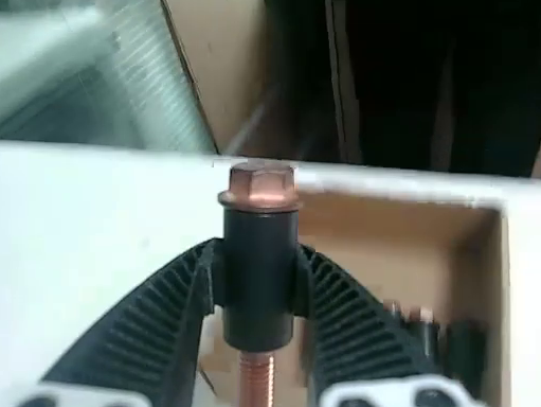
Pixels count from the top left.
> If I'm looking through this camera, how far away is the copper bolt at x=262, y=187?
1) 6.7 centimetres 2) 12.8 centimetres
2
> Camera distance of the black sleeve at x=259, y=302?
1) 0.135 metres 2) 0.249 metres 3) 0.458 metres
1
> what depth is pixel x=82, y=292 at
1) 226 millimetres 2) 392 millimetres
2
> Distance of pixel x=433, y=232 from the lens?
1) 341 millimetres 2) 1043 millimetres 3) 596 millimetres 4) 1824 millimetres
1
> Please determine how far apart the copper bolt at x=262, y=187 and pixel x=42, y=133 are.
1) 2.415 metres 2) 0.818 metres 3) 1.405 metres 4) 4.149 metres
2
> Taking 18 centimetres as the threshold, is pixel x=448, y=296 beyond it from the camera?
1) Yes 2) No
1
